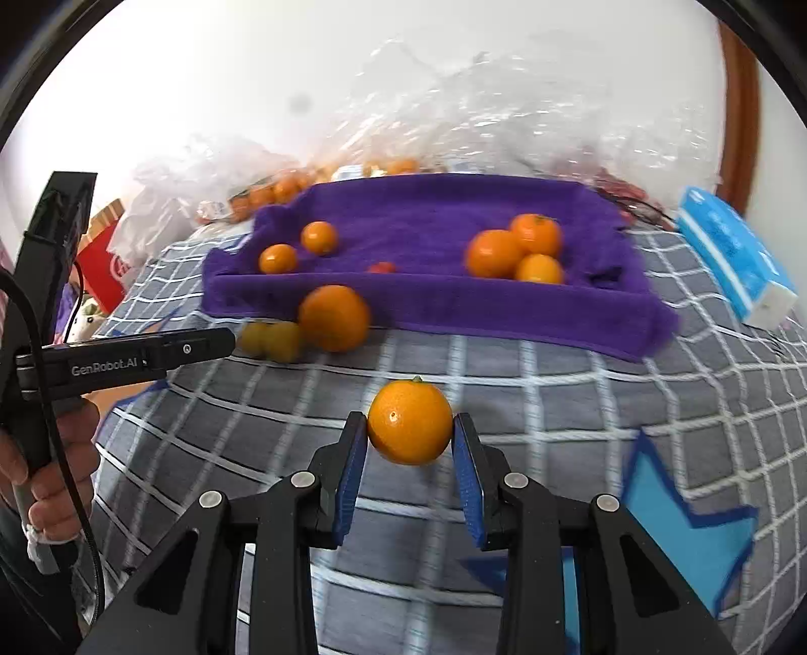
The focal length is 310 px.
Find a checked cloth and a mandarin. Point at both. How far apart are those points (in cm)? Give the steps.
Checked cloth: pixel (579, 403), depth ≈ 14.5 cm
Mandarin: pixel (410, 422), depth ≈ 10.4 cm
Gap in the image plane ≈ 9.0 cm
Depth gap = 14.5 − 10.4 = 4.1 cm
Distance = √(gap in the image plane² + depth gap²) = √(9.0² + 4.1²) = 9.9 cm
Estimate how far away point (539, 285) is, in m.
0.163
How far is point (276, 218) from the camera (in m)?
0.287
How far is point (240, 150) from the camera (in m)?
0.330
